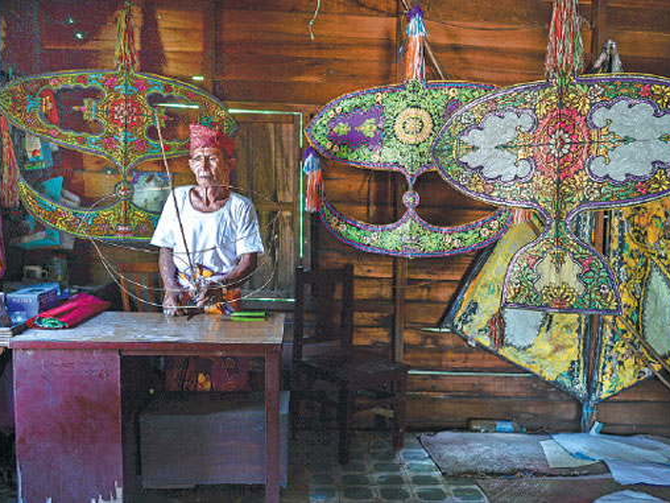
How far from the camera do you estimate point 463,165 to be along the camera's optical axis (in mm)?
3343

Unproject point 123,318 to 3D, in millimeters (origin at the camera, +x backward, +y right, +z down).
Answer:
(-3028, -1142, 363)

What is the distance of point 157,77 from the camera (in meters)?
3.47

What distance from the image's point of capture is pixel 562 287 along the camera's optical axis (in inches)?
128

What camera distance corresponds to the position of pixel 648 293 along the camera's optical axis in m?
3.67

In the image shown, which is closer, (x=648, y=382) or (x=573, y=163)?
(x=573, y=163)

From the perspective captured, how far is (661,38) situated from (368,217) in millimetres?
2284

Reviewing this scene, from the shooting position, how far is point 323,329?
142 inches

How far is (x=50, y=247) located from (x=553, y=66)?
3.23 metres

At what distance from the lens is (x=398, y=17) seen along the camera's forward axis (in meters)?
3.61

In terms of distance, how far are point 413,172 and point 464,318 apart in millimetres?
1067

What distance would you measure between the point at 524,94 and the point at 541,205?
2.15ft

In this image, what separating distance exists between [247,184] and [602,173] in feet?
7.03

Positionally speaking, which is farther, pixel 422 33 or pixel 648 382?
pixel 648 382

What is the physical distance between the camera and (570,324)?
3751 mm

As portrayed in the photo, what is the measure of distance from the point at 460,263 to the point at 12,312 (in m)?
2.68

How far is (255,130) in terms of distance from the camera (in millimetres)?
3600

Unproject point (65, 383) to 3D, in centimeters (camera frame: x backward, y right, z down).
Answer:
(-253, -122, 60)

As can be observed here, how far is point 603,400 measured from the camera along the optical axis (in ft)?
12.5

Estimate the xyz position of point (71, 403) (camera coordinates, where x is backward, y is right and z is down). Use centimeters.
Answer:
(-254, -119, 69)
